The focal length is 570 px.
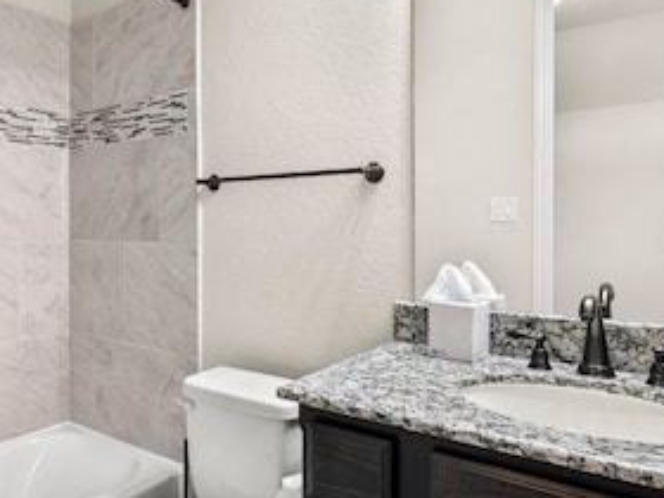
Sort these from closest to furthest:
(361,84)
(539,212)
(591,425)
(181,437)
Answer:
(591,425)
(539,212)
(361,84)
(181,437)

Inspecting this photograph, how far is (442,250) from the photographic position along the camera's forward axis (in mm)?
1511

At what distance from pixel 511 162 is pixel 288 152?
658mm

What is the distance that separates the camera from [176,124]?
1971 millimetres

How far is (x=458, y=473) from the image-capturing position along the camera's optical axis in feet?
3.02

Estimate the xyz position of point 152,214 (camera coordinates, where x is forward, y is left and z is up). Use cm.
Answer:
(205, 69, 13)

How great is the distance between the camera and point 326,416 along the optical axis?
1.04 metres

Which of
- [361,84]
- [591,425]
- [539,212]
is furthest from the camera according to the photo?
[361,84]

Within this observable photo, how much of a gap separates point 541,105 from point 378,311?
0.65 metres

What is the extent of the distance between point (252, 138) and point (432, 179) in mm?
626

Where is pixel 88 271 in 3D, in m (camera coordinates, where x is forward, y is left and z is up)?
(2.22, 1.02, -0.09)

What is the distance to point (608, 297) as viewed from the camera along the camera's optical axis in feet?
4.26

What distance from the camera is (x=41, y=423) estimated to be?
2.18 metres

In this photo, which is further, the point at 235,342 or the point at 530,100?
the point at 235,342

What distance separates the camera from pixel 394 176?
1592mm

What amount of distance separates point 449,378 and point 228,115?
3.72ft

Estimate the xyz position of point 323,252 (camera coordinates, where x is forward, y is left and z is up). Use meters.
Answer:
(1.71, 0.04, -0.01)

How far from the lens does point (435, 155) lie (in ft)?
4.96

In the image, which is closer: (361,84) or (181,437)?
(361,84)

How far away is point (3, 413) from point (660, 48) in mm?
2314

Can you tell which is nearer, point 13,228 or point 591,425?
point 591,425

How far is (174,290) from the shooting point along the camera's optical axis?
6.55 ft

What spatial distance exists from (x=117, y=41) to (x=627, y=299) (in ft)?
6.26
